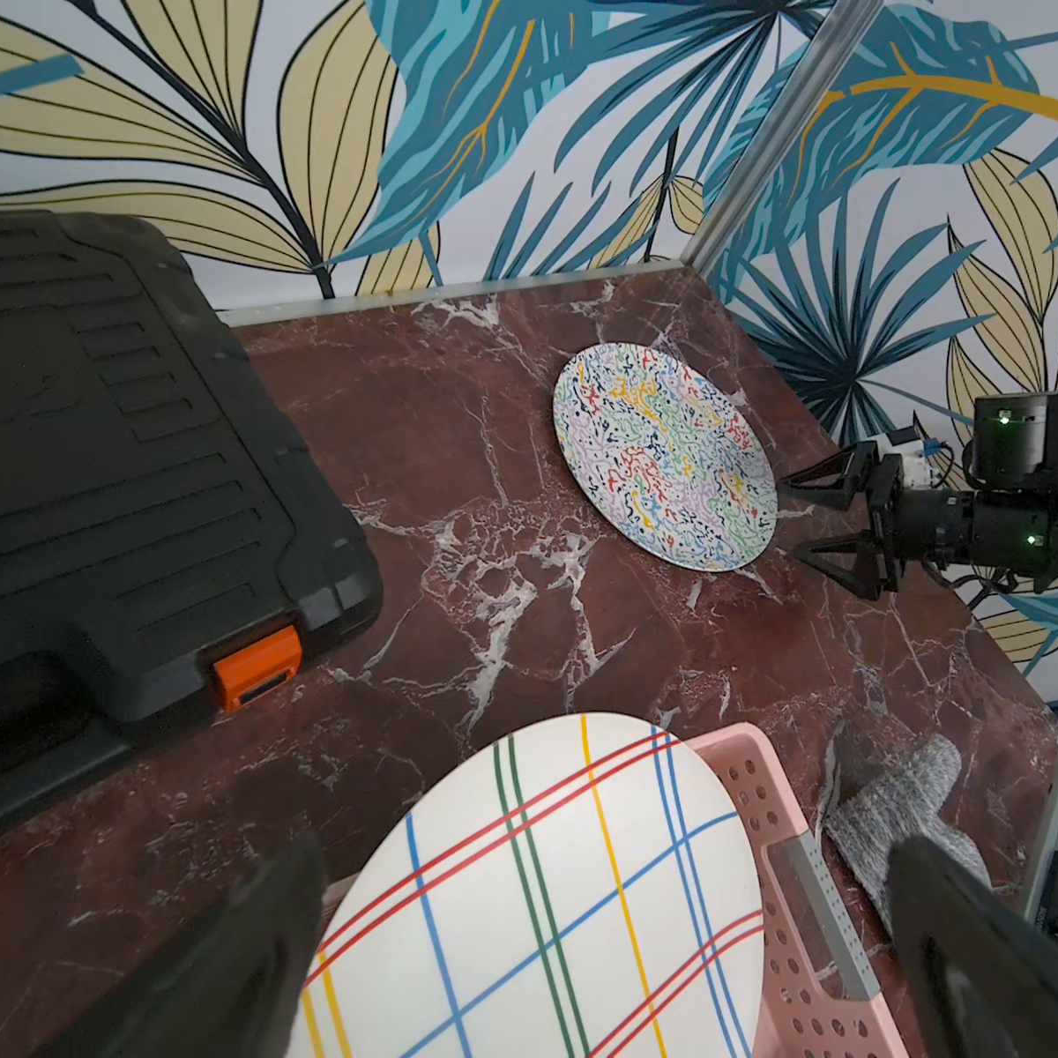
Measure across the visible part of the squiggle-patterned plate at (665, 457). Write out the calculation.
Actual size ~ 25.5 cm
Opposite edges: (569, 361), (761, 553)
Apparent size = sqrt((761 - 569)**2 + (553 - 361)**2) = 272 px
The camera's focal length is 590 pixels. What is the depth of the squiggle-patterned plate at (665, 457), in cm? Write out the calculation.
Depth = focal length * actual size / apparent size = 590 * 25.5 / 272 = 55.3 cm
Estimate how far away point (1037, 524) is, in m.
0.429
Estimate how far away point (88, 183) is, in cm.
34.4
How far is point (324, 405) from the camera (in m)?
0.438
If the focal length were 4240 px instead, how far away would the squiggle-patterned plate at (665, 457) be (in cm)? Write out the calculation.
Depth = focal length * actual size / apparent size = 4240 * 25.5 / 272 = 397.5 cm
